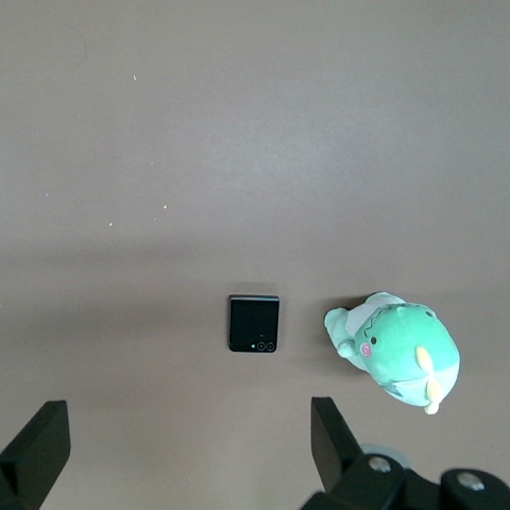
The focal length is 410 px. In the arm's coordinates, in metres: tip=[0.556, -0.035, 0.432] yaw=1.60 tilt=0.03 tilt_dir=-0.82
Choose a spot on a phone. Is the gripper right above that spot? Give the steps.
Phone: pixel (253, 323)
Where the gripper would land: (212, 258)
Gap right in the image ≈ 0.057 m
Gap up in the image ≈ -0.095 m
Image right, in the arm's axes = (cos(yaw), sin(yaw)) = (cos(1.60), sin(1.60)) = (-0.029, 1.000)
Image up, in the arm's axes = (-sin(yaw), cos(yaw)) = (-1.000, -0.029)
Move = gap right × image right + gap up × image up = 0.057 × (-0.029, 1.000) + (-0.095) × (-1.000, -0.029) = (0.093, 0.060) m
Target = tip + move = (0.556, -0.035) + (0.093, 0.060) = (0.649, 0.025) m
Distance to move = √(0.093² + 0.060²) = 0.111 m
Lined up (within 0.02 m)? 0.111 ≥ 0.02, so no
